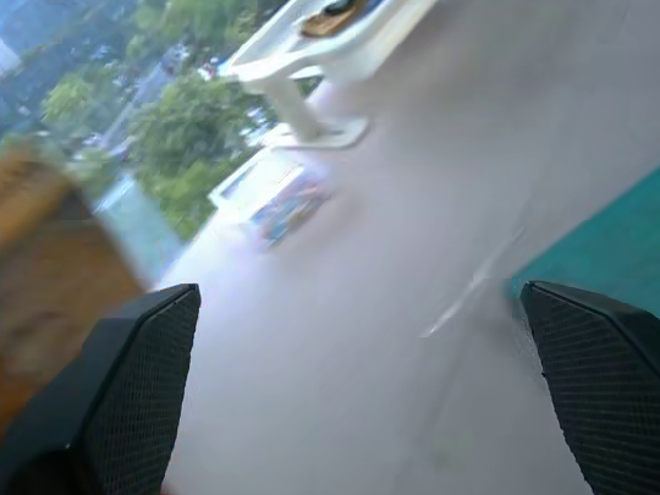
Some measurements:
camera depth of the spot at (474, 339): 263 mm
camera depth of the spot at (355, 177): 429 mm
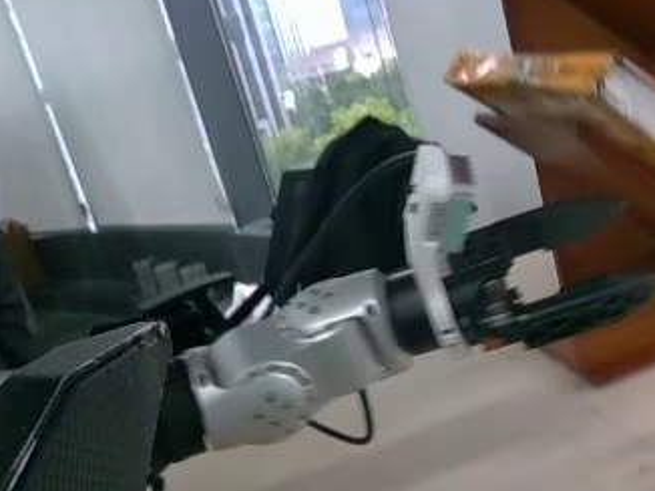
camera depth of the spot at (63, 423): 72 mm
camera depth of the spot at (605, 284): 409 mm
